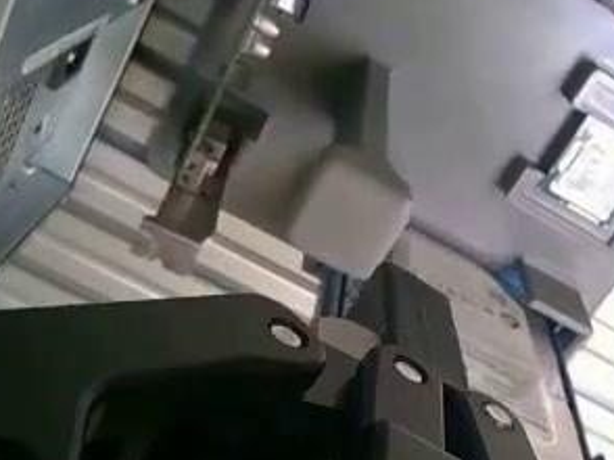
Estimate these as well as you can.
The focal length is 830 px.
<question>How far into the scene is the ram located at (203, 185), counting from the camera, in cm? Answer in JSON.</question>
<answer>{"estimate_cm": 29.6}</answer>
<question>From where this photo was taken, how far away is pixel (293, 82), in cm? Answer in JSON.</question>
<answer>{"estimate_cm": 35.1}</answer>
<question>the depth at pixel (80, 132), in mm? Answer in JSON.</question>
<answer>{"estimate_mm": 366}</answer>
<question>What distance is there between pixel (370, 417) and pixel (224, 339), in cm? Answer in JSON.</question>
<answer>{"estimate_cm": 2.1}</answer>
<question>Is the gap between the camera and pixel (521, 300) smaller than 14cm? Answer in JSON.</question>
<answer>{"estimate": false}</answer>
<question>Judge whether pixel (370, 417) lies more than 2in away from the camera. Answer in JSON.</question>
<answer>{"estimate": true}</answer>
